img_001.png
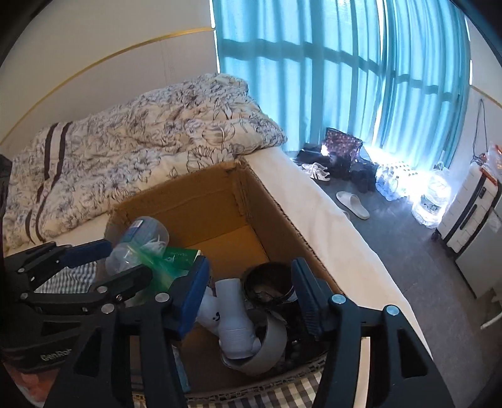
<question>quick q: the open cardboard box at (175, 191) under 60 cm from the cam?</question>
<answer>yes</answer>
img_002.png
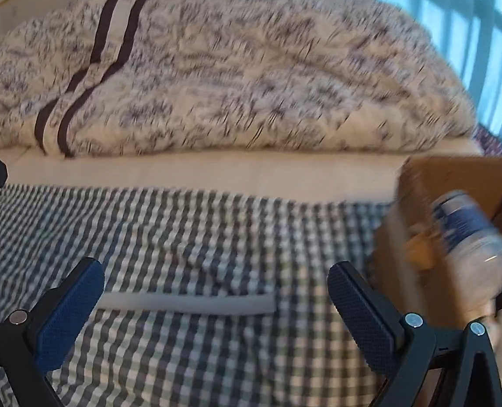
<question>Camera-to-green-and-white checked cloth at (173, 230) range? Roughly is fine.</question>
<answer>35 cm</answer>
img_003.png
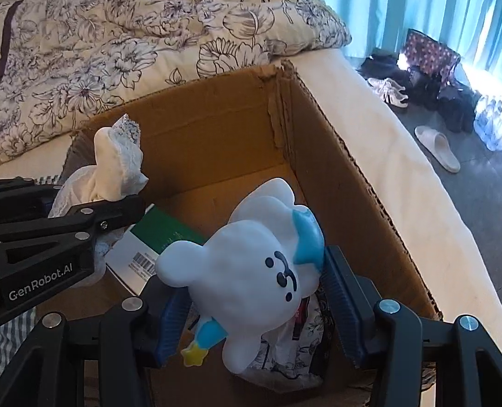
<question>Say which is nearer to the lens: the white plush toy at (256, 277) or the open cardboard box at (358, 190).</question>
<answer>the white plush toy</answer>
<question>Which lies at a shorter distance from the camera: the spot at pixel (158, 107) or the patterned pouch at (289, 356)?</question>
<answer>the patterned pouch at (289, 356)</answer>
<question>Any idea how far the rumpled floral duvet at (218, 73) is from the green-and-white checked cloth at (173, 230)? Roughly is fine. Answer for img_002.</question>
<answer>39 cm</answer>
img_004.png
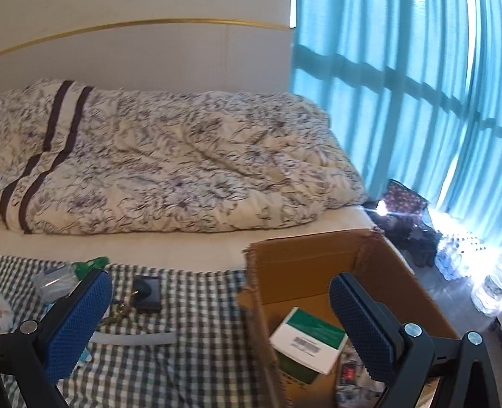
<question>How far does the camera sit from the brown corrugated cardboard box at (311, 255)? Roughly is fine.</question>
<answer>40 cm</answer>
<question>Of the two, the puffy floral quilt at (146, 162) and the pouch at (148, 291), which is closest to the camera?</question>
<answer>the pouch</answer>
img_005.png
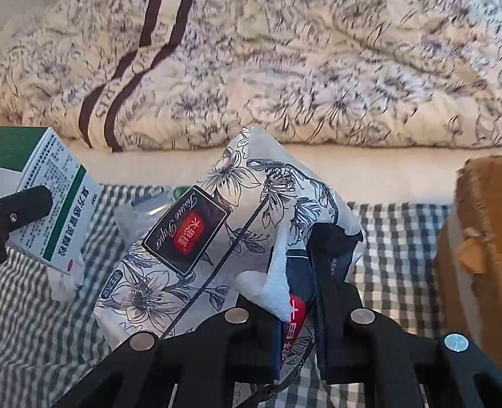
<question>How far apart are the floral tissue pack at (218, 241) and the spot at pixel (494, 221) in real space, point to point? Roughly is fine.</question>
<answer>28 cm</answer>
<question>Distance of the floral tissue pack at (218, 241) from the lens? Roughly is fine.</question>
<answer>11 cm</answer>
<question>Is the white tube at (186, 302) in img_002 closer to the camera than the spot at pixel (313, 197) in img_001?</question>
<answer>yes</answer>
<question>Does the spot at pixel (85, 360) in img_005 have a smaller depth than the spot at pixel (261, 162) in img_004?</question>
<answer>yes</answer>
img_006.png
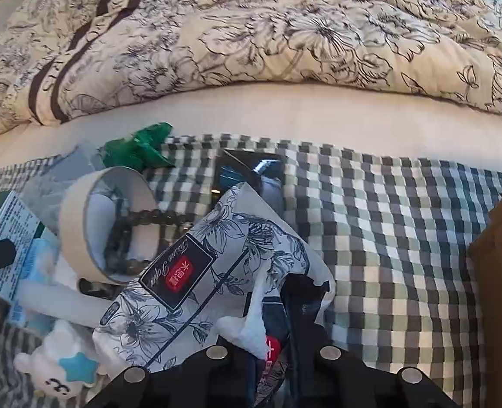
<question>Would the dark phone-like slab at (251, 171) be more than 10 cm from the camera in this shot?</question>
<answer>yes</answer>
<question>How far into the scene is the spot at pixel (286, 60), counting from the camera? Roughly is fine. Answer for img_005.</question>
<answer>57 cm</answer>
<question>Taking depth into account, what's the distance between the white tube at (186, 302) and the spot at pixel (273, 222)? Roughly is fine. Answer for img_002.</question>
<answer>14 cm</answer>
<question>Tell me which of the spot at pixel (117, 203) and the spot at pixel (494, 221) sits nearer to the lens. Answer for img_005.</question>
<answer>the spot at pixel (494, 221)</answer>
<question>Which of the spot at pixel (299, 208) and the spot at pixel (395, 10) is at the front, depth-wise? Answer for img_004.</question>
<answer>the spot at pixel (299, 208)</answer>
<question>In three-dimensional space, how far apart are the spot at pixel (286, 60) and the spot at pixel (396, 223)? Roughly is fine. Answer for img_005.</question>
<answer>40 cm</answer>
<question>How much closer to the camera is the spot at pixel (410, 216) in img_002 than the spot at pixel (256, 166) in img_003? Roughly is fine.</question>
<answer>16 cm</answer>
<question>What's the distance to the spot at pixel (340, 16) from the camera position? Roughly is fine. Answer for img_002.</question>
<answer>54 cm</answer>
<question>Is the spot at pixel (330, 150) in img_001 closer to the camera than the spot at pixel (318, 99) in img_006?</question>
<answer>no</answer>
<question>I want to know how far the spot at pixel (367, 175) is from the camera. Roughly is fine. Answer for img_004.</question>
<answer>172 cm</answer>
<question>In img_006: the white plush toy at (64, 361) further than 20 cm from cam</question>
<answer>no</answer>
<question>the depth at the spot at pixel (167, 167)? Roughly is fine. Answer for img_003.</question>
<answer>32 cm</answer>
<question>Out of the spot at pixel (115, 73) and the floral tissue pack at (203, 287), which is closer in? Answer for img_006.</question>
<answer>the floral tissue pack at (203, 287)</answer>
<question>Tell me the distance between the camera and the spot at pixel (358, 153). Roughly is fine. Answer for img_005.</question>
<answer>46 cm</answer>
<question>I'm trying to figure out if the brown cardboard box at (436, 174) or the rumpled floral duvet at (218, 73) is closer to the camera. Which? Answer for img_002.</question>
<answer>the brown cardboard box</answer>
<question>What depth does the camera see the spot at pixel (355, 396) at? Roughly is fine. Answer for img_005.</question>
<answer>23 cm</answer>
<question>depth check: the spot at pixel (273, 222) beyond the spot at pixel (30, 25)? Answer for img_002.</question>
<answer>no</answer>
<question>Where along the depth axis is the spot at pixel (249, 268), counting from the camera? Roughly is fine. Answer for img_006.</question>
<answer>12 cm</answer>
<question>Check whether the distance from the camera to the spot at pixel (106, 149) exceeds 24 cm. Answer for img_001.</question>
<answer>yes</answer>
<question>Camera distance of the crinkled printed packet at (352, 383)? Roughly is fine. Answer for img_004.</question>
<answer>29 cm</answer>
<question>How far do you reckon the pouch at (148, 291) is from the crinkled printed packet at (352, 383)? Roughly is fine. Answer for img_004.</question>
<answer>36 cm</answer>
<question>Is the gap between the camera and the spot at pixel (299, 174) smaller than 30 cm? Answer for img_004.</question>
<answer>no</answer>
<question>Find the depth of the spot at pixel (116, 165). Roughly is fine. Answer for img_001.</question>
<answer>51 cm</answer>
